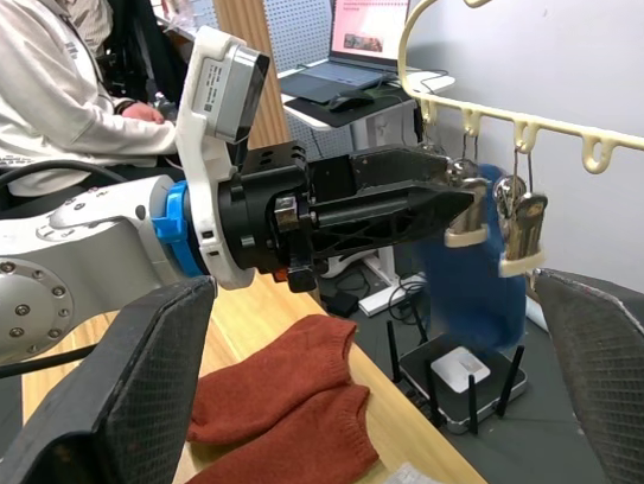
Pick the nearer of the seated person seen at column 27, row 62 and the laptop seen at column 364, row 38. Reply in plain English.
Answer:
Of the seated person seen at column 27, row 62 and the laptop seen at column 364, row 38, the lower depth value goes to the seated person.
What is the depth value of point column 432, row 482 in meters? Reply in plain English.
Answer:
Point column 432, row 482 has a depth from the camera of 0.320 m.
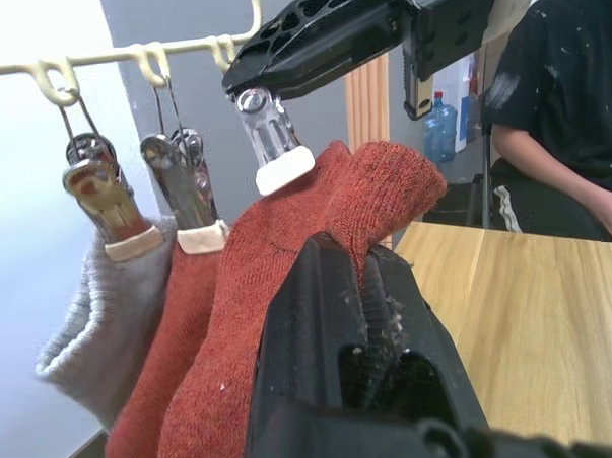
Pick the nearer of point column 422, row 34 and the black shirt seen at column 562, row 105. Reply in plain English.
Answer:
Of point column 422, row 34 and the black shirt seen at column 562, row 105, the lower depth value goes to point column 422, row 34.
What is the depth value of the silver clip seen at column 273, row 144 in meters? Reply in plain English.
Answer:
The silver clip seen at column 273, row 144 has a depth from the camera of 0.142 m.
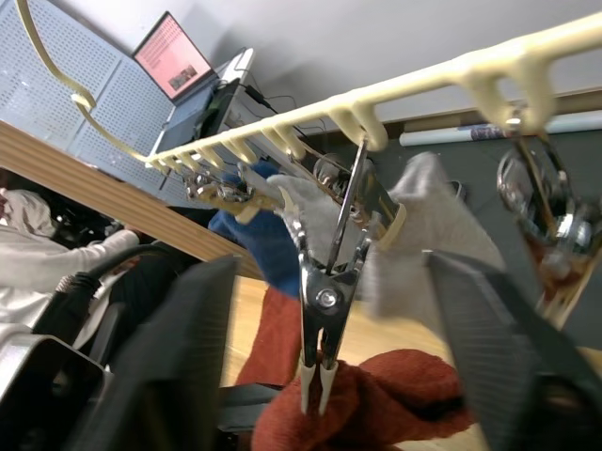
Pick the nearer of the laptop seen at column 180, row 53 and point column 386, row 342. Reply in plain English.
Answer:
Of the laptop seen at column 180, row 53 and point column 386, row 342, the lower depth value goes to point column 386, row 342.
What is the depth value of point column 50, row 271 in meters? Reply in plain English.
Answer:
Point column 50, row 271 has a depth from the camera of 1.069 m.
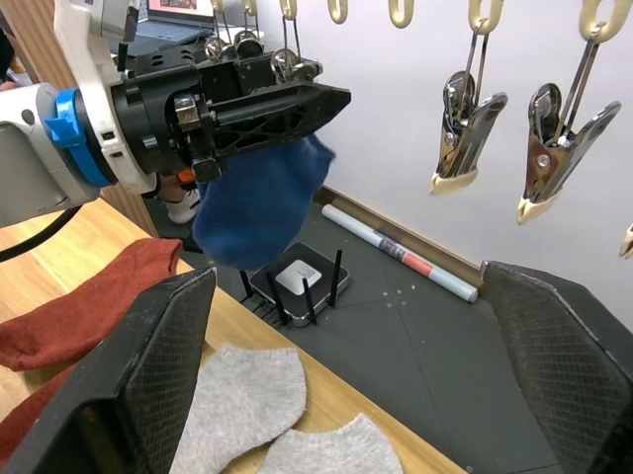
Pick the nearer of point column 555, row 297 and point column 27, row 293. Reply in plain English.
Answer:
Of point column 555, row 297 and point column 27, row 293, the lower depth value goes to point column 555, row 297.
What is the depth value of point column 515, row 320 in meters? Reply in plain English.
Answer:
Point column 515, row 320 has a depth from the camera of 0.089 m.
